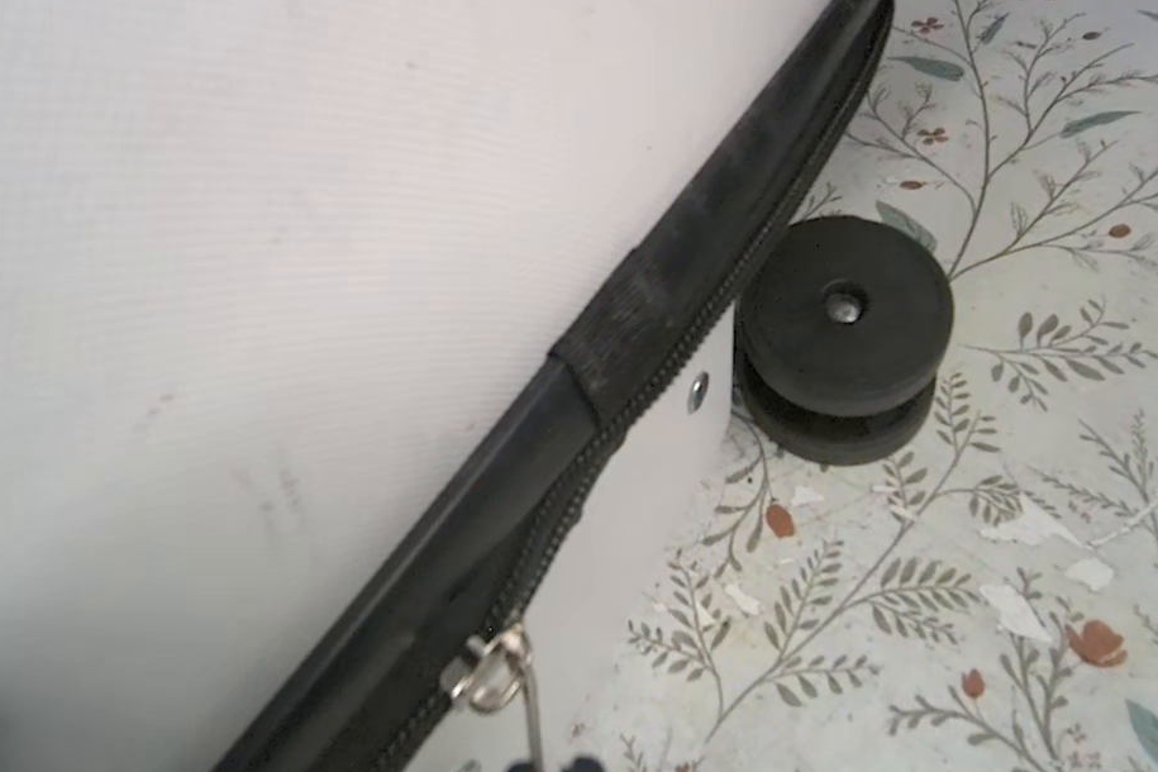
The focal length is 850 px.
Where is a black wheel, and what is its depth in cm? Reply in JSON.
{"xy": [833, 441], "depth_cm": 24.9}
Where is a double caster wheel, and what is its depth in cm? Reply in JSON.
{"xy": [849, 309], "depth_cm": 24.3}
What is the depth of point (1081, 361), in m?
0.268
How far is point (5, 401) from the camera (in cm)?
6.7
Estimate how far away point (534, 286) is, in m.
0.120
